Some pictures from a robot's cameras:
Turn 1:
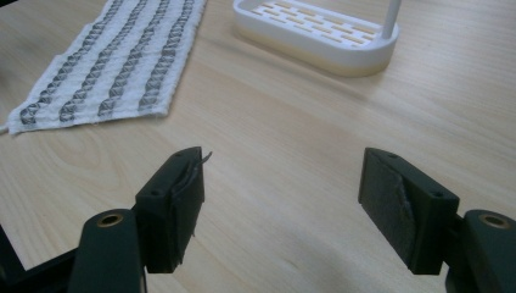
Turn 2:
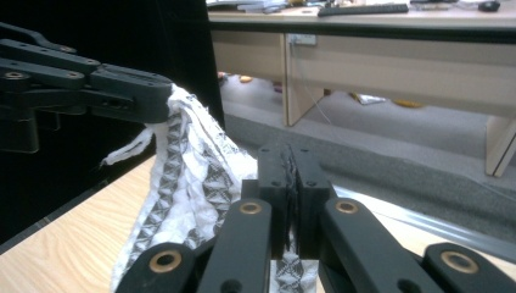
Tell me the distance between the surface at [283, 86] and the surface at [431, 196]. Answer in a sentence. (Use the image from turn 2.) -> The surface at [431, 196] lies at a distance from the surface at [283, 86] of about 100.6cm.
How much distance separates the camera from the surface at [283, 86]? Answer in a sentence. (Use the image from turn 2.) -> Judging by eye, the surface at [283, 86] is 168.9cm from the camera.
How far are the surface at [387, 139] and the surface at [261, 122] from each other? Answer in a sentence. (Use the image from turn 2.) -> As the crow flies, the surface at [387, 139] to the surface at [261, 122] is 83.9cm.
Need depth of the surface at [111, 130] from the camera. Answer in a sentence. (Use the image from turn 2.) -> The camera sees the surface at [111, 130] at a depth of 118.8cm.
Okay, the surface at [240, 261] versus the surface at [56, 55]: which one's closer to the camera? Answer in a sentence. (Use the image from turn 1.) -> Looking at the surface at [240, 261] and the surface at [56, 55], the camera sits closer to the surface at [240, 261].
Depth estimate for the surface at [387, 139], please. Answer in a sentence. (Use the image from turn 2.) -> The surface at [387, 139] lies at roughly 163.2cm from the camera.
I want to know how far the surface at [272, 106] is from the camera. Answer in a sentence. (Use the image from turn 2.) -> The z-distance from the camera to the surface at [272, 106] is 209.8cm.
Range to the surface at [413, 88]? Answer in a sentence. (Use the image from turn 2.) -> The camera is separated from the surface at [413, 88] by 130.4cm.
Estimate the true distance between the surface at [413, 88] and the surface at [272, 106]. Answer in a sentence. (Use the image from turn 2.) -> The Euclidean distance from the surface at [413, 88] to the surface at [272, 106] measures 102.5cm.
